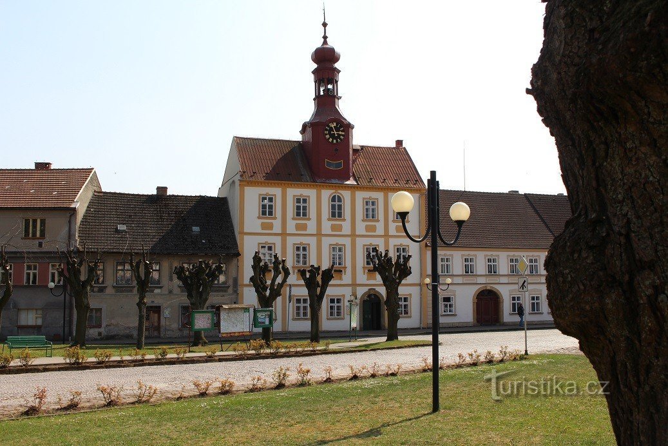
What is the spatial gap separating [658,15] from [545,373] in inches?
518

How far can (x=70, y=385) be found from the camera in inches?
703

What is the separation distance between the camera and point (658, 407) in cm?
480

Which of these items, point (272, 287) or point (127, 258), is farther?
point (127, 258)

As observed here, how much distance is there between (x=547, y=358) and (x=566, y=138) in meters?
16.2

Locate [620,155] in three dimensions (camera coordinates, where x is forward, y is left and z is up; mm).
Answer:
(4922, -2127, 501)

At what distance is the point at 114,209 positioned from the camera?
4153 cm

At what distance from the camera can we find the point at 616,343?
505 centimetres

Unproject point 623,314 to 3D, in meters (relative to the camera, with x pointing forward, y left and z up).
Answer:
(4.94, -2.16, -0.68)

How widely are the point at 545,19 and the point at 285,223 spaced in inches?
1469

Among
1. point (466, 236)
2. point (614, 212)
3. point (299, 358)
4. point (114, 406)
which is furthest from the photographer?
point (466, 236)

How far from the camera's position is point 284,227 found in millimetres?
42594

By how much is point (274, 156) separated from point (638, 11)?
133ft

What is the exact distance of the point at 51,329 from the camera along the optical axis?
122 feet

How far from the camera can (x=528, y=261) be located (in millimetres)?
48688

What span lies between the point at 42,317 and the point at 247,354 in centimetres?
1861

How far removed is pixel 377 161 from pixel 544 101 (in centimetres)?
4122

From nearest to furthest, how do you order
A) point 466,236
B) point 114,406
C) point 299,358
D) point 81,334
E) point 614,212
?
point 614,212 < point 114,406 < point 299,358 < point 81,334 < point 466,236

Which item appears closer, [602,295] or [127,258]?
[602,295]

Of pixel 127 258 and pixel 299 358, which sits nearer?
pixel 299 358

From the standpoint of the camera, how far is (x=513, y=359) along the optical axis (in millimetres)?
20625

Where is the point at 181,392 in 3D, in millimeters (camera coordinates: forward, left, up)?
(15641, 3607, -4011)

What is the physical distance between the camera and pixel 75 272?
1208 inches
